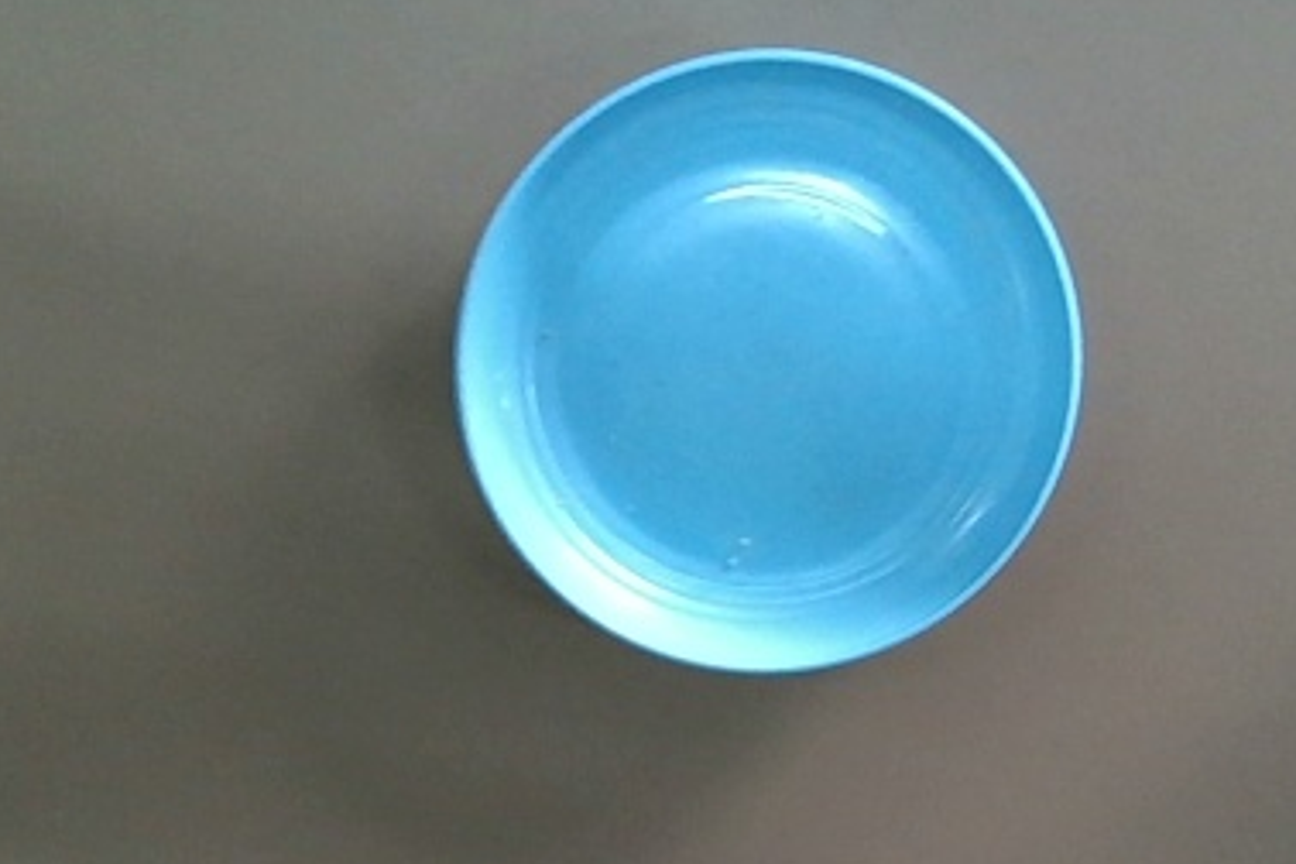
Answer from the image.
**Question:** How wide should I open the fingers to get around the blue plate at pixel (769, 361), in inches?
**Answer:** 7.8

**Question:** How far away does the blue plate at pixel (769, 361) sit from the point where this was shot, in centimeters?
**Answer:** 44.0

